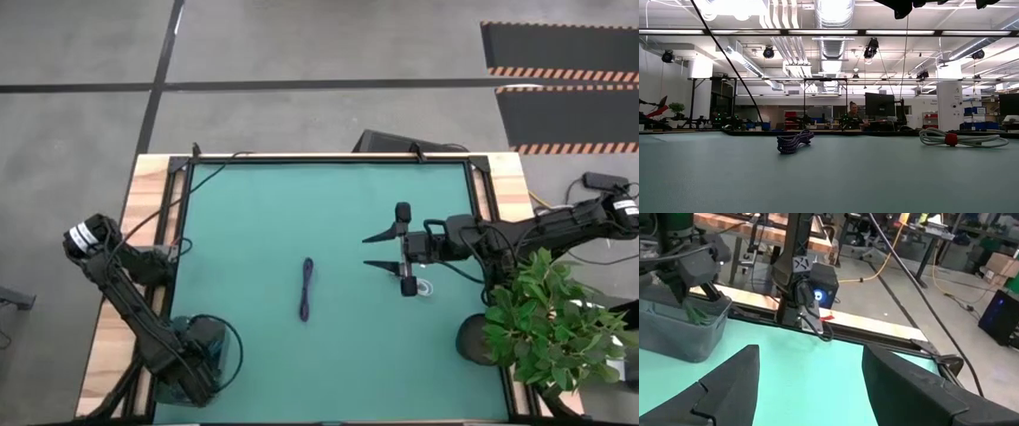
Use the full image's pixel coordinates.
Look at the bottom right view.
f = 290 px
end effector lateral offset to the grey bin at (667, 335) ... 21.1 centimetres left.
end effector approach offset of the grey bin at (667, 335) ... 32.9 centimetres.
